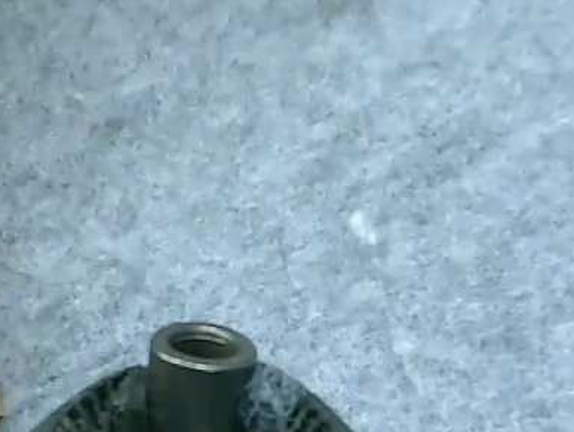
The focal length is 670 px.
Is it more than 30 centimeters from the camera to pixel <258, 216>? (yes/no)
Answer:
No.
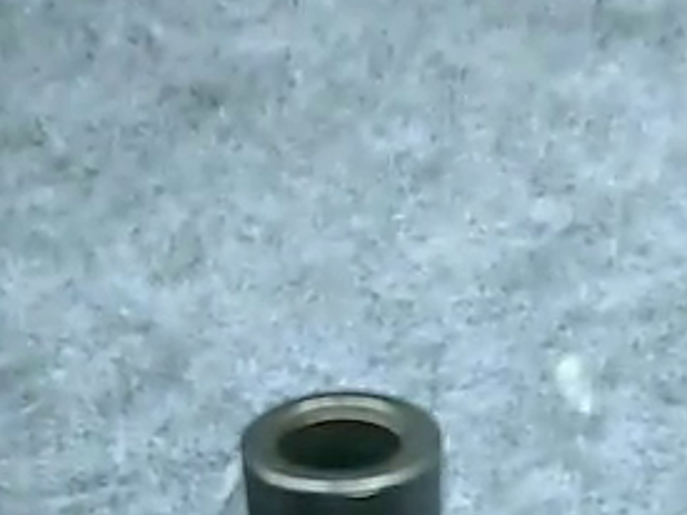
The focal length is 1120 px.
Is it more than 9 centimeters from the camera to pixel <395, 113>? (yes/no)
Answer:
Yes.
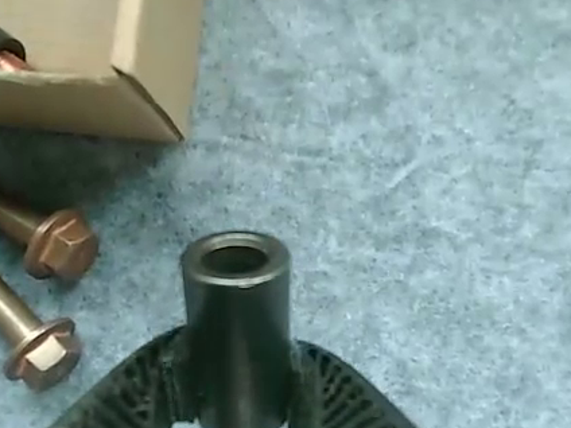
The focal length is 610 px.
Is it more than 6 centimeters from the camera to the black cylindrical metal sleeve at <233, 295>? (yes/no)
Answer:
Yes.
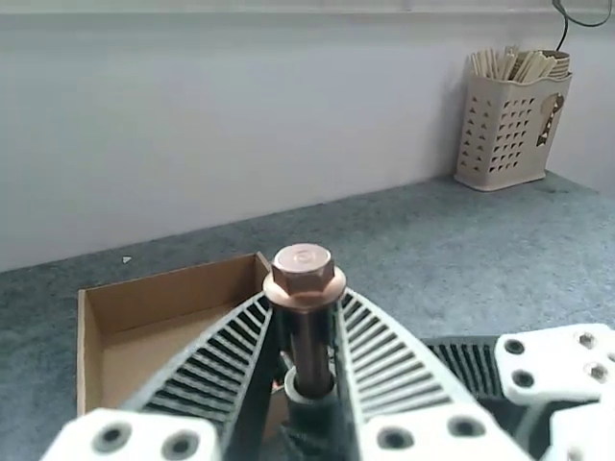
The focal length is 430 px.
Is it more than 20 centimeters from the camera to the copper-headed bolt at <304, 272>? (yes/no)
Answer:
No.
